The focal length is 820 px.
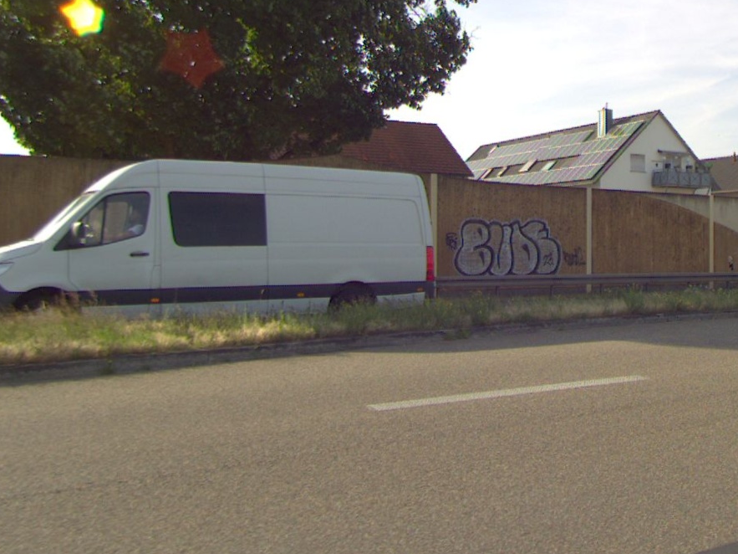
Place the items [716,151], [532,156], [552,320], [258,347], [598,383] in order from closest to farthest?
1. [598,383]
2. [258,347]
3. [552,320]
4. [532,156]
5. [716,151]

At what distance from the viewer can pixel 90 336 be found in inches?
361

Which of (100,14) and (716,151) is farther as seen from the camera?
(716,151)

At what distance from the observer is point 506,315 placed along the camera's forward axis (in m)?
12.0

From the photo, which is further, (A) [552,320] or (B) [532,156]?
(B) [532,156]

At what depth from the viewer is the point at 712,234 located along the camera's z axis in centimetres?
2987

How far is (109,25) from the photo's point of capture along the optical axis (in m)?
21.2

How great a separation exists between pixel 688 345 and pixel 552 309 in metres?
2.93

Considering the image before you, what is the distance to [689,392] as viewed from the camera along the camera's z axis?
698cm

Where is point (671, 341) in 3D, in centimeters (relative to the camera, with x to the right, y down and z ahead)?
(384, 81, 1005)

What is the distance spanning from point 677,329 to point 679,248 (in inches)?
763

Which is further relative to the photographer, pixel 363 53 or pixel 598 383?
pixel 363 53

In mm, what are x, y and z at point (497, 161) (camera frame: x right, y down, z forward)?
(10940, -9399, 68858)

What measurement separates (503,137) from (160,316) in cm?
6509

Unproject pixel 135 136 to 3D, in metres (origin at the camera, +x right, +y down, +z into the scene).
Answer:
(-7.43, -4.44, 28.54)

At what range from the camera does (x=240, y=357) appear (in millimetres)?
9171

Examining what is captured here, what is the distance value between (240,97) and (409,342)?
16.1 m

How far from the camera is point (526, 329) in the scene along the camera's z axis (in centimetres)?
1136

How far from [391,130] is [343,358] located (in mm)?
42542

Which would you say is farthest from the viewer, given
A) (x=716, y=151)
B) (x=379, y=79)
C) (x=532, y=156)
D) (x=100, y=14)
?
(x=716, y=151)

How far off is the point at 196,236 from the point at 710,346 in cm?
744

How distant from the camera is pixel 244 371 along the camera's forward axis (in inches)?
333

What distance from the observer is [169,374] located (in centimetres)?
826
